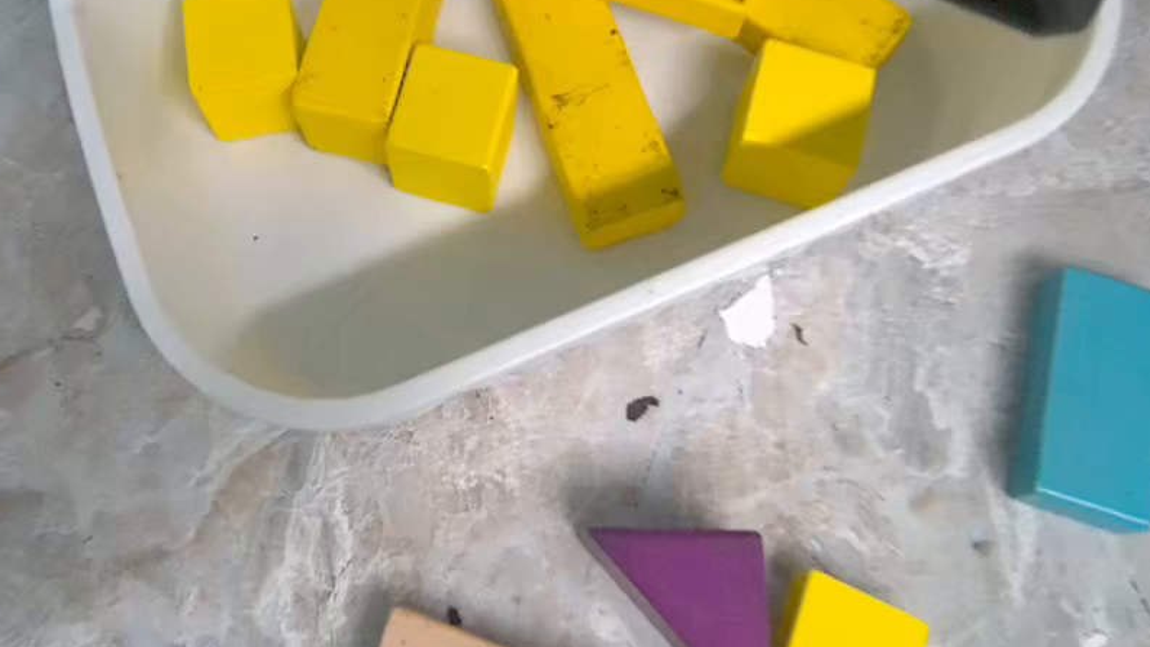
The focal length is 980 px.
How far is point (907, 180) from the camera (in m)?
0.22
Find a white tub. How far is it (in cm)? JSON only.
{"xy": [328, 298], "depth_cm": 27.9}
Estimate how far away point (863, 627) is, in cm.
23.5
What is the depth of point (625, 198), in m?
0.27
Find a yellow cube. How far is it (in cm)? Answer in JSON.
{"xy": [453, 128], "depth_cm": 26.0}
